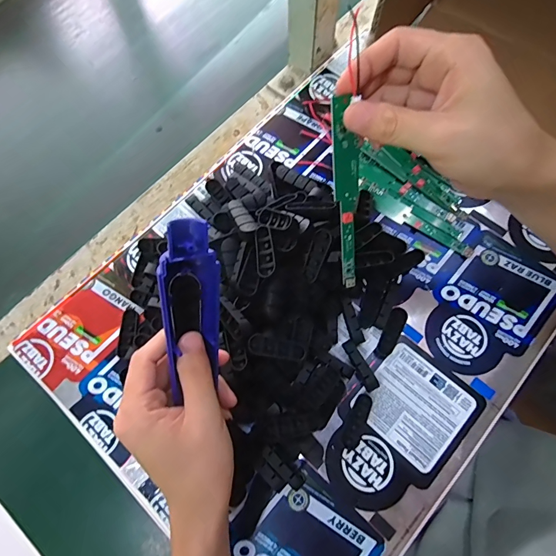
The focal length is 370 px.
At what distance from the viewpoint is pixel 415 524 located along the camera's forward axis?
304 mm

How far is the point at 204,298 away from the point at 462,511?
383 mm

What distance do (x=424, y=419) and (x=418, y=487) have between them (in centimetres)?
5.4

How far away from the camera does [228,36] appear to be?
0.505 m

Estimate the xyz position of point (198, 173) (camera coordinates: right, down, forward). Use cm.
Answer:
(-9.3, -12.3, 43.7)

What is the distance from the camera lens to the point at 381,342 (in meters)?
0.349

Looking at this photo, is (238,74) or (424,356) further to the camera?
(238,74)

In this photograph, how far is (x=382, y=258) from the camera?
35.1cm

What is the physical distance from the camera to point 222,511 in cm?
24.3

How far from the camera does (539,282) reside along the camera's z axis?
1.197 ft

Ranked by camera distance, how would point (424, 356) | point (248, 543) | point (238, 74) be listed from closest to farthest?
point (248, 543) → point (424, 356) → point (238, 74)

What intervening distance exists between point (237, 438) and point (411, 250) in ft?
0.806

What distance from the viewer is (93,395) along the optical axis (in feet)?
1.138

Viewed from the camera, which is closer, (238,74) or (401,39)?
(401,39)

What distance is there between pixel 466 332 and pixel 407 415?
0.097 m

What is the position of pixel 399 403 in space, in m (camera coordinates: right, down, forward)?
(0.109, 0.113, 0.335)

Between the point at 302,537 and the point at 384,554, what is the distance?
0.065 m

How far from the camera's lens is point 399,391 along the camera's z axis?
33.9 cm

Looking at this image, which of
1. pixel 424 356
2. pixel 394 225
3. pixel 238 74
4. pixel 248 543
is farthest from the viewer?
pixel 238 74

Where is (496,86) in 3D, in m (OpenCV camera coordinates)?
(0.123, -0.108, 0.210)

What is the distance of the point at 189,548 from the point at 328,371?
0.546 ft

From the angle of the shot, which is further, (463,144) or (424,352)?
(424,352)

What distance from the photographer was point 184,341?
0.848 ft
